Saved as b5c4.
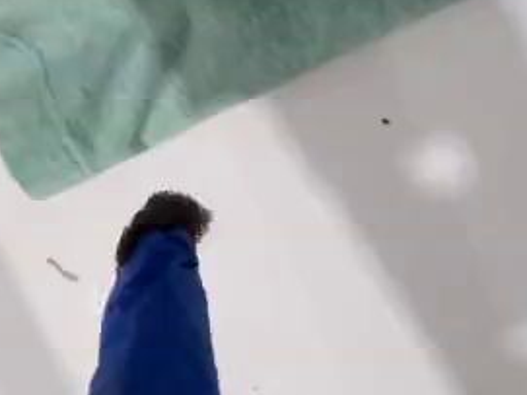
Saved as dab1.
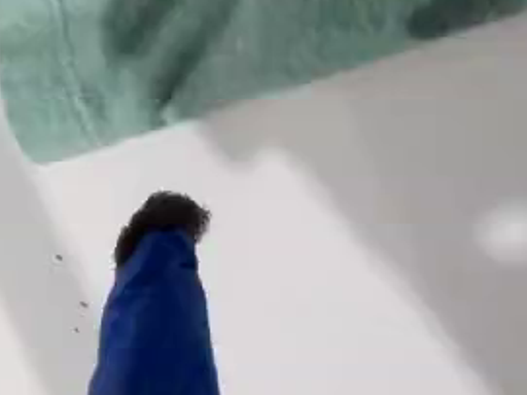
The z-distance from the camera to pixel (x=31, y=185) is 22.6 cm.
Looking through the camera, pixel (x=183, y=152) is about 20.4 cm away.
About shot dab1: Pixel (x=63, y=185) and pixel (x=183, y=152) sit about 3.6 cm from each other.
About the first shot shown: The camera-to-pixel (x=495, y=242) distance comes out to 21.6 cm.
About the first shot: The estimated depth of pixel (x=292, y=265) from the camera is 23.7 cm.
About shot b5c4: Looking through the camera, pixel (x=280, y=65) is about 21.7 cm away.
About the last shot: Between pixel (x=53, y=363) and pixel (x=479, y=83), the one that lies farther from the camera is pixel (x=53, y=363).
